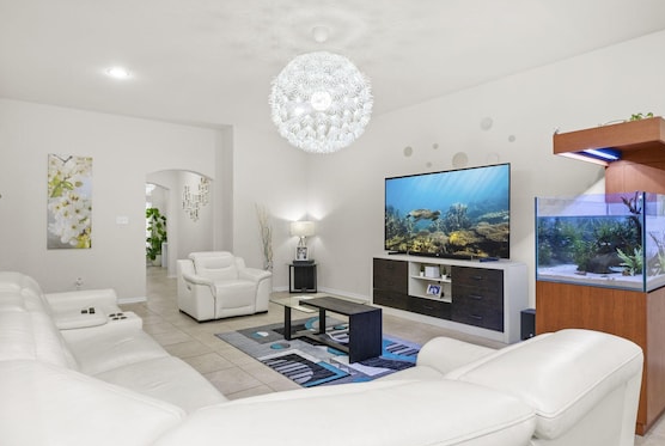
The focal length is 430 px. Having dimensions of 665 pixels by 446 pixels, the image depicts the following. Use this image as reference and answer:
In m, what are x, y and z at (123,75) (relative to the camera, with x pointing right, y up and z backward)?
(-2.33, 1.64, -4.68)

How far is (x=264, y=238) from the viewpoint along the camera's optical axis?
24.0 ft

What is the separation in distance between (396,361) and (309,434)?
3285mm

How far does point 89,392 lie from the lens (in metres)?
0.84

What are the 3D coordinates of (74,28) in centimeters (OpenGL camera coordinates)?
(-217, 164, -352)

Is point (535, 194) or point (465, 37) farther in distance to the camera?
point (535, 194)

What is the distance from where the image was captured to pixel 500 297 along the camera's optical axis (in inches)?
173

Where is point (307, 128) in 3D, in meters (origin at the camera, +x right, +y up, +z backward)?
(-0.21, 0.82, -3.68)

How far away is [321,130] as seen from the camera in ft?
12.2

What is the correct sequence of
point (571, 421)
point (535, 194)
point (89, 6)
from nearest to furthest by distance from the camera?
point (571, 421), point (89, 6), point (535, 194)

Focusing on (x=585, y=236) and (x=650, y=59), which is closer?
(x=585, y=236)

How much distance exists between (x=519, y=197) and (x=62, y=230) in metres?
6.02

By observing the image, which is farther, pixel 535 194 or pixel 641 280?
pixel 535 194

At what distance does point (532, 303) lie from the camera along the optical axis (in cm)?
461

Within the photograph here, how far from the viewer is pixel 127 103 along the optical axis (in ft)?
18.8

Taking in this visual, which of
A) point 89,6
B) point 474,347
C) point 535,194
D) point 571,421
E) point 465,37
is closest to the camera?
point 571,421

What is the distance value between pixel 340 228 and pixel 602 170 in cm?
398

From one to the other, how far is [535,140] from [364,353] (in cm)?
288

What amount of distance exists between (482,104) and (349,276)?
3.32m

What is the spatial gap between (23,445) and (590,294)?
2867 mm

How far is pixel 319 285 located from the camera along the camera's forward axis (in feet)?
24.9

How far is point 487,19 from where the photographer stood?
3421 millimetres

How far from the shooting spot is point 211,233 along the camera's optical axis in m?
8.73
